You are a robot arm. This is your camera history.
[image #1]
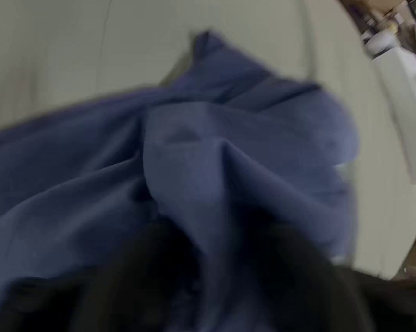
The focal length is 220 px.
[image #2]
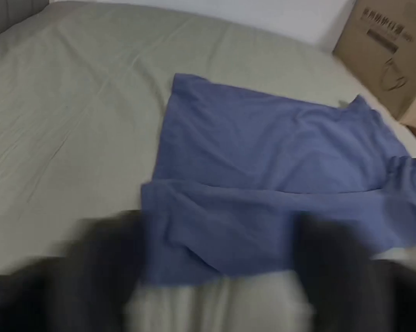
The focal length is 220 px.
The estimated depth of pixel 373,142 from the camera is 17 inches.
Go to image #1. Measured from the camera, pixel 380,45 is 12 inches away.
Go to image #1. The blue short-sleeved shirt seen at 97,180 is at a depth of 5 inches.
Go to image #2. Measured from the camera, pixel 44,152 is 10 inches away.
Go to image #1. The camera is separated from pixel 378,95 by 12 inches.
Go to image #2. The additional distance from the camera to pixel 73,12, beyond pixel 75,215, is 15 inches.
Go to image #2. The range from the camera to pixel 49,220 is 8 inches.
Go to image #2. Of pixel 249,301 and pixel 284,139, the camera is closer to pixel 249,301.
